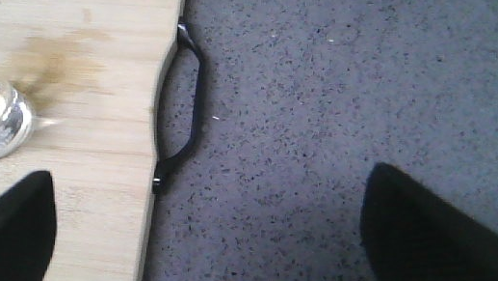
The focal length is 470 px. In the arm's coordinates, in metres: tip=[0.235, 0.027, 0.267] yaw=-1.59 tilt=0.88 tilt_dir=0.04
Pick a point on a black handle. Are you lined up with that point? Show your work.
Black handle: pixel (168, 165)
Going straight down, the gripper lands at: (241, 277)
Offset right in the picture ≈ -0.038 m
Offset up in the picture ≈ 0.057 m
Picture right, in the arm's axes = (cos(yaw), sin(yaw)) = (cos(-1.59), sin(-1.59)) = (-0.019, -1.000)
Picture up, in the arm's axes = (-sin(yaw), cos(yaw)) = (1.000, -0.019)
Move = offset right × picture right + offset up × picture up = -0.038 × (-0.019, -1.000) + 0.057 × (1.000, -0.019) = (0.058, 0.037) m
Goal = tip + move = (0.235, 0.027) + (0.058, 0.037) = (0.293, 0.064) m
Distance to move = √(0.058² + 0.037²) = 0.069 m
Lined up (within 0.02 m)? 0.069 ≥ 0.02, so no
